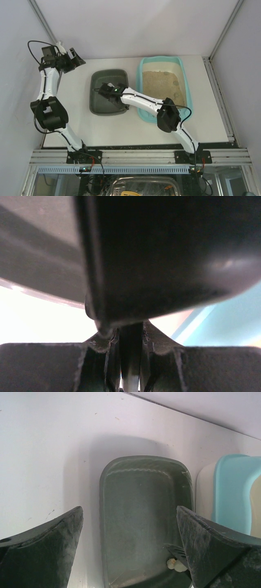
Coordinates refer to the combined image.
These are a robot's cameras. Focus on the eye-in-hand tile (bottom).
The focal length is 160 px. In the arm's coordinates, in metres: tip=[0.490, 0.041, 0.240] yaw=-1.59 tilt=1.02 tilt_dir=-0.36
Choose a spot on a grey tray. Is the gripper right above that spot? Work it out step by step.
Grey tray: pixel (138, 498)
Where the gripper would land: (82, 504)
Offset right in the image ≈ 0.144 m
Offset up in the image ≈ 0.014 m
Image right, in the arm's axes = (cos(yaw), sin(yaw)) = (cos(-1.59), sin(-1.59)) = (-0.019, -1.000)
Image up, in the arm's axes = (-sin(yaw), cos(yaw)) = (1.000, -0.019)
Move = offset right × image right + offset up × image up = 0.144 × (-0.019, -1.000) + 0.014 × (1.000, -0.019) = (0.011, -0.144) m
Goal = tip + move = (0.490, 0.041) + (0.011, -0.144) = (0.501, -0.103) m
Distance to move = √(0.011² + (-0.144)²) = 0.144 m
Lined up (within 0.02 m)? 0.144 ≥ 0.02, so no
